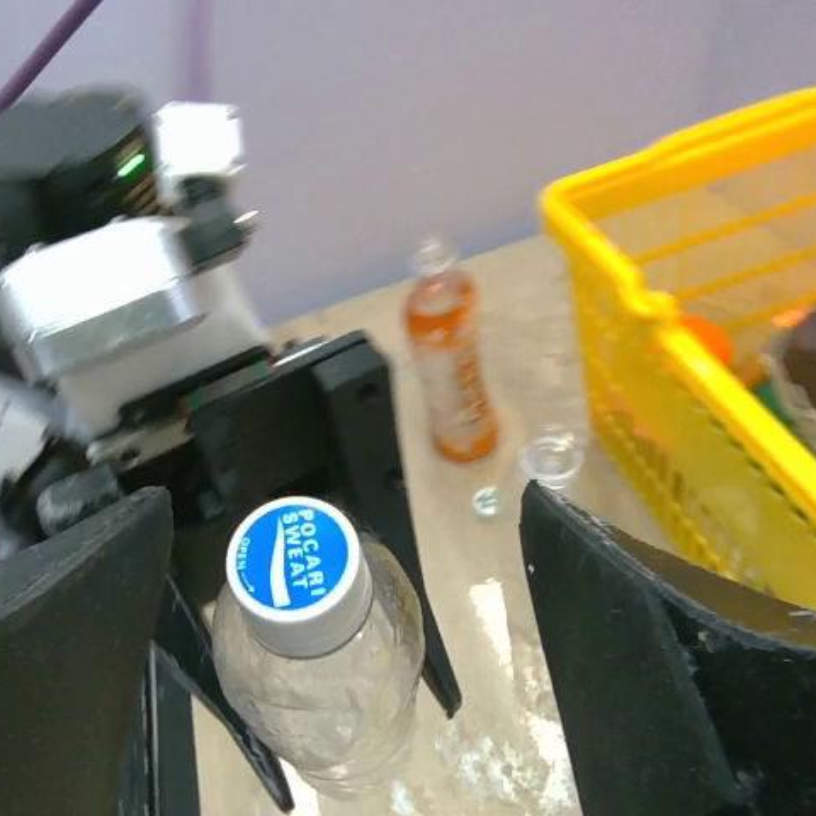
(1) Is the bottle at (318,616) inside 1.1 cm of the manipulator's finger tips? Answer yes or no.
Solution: No
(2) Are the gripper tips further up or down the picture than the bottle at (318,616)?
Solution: Up
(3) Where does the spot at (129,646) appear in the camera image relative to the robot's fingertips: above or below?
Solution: Below
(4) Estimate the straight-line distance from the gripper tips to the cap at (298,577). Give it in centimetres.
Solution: 2.0 cm
